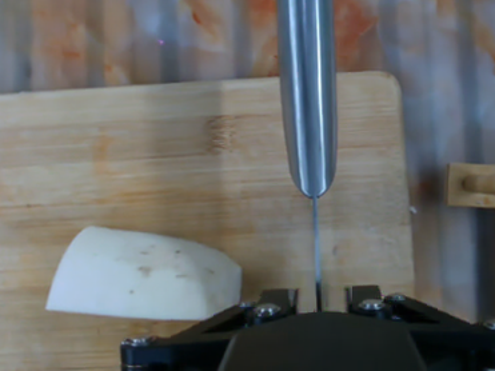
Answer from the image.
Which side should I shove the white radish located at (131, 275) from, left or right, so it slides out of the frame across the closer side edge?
Right
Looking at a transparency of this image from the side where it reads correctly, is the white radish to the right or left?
Left
